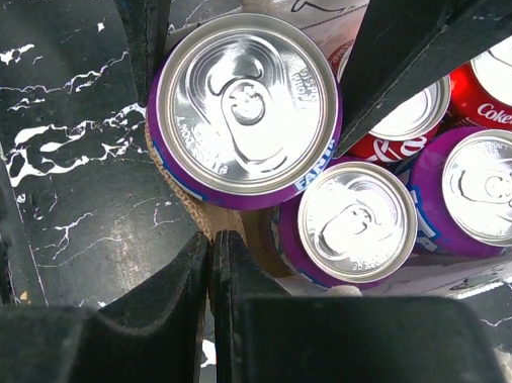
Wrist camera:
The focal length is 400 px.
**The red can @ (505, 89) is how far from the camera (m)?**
0.188 metres.

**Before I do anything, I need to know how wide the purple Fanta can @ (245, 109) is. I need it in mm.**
60 millimetres.

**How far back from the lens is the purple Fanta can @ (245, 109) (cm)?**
12.0 centimetres.

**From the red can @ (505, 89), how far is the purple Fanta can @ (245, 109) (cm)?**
14.5 centimetres.

